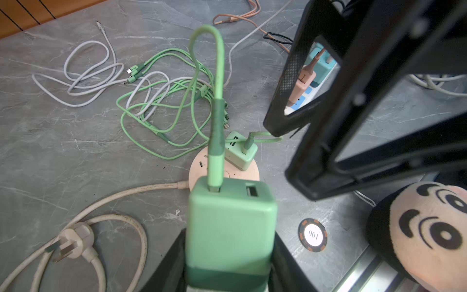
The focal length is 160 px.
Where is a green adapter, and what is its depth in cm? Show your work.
Location: (232, 217)
Edge pixels: (186, 231), (274, 238)
Span in pixels = √((274 - 186)² + (238 - 231)²) = 88 px
True span ≈ 3.8 cm
Distance from the camera = focal length × true span / span in pixels = 160 × 3.8 / 88 = 6.9 cm
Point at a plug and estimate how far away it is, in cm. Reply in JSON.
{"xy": [240, 154], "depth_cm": 19.6}
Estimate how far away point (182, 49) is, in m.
0.351
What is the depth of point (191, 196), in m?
0.071
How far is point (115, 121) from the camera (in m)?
0.289
